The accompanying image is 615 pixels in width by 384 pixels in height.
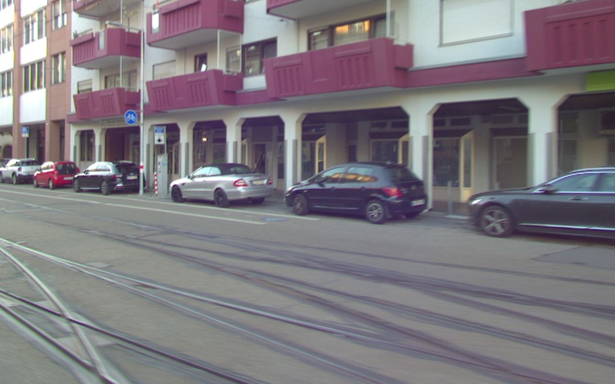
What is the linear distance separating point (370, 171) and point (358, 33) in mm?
4745

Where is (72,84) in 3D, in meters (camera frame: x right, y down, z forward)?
(-13.83, -6.12, 30.62)

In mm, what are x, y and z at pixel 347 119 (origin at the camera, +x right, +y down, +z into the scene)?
(1464, -2680, 20986)

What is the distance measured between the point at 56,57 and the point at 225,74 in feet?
63.4

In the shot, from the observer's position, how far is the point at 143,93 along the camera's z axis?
25404 mm

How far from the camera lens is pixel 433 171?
15898mm

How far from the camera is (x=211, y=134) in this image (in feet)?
92.9

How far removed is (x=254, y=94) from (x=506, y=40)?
8.71 meters

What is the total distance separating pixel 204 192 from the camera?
60.2ft

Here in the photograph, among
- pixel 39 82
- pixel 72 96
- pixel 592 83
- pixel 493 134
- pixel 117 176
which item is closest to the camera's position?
pixel 592 83

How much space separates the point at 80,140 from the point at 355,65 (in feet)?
71.5

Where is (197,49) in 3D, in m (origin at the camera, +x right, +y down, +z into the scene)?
(-4.62, -5.86, 22.46)

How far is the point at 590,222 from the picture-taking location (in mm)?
10726

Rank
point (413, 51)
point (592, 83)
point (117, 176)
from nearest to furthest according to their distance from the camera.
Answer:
point (592, 83) → point (413, 51) → point (117, 176)

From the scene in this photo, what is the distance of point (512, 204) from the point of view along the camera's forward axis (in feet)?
38.2

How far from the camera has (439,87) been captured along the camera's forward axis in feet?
50.1

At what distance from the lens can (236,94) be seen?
2015cm

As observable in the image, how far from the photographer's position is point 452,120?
19.7m

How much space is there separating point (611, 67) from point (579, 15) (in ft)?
5.18

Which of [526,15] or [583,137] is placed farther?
[583,137]

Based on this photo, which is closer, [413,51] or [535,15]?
[535,15]

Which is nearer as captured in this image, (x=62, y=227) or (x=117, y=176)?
(x=62, y=227)

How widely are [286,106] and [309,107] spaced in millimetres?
1113
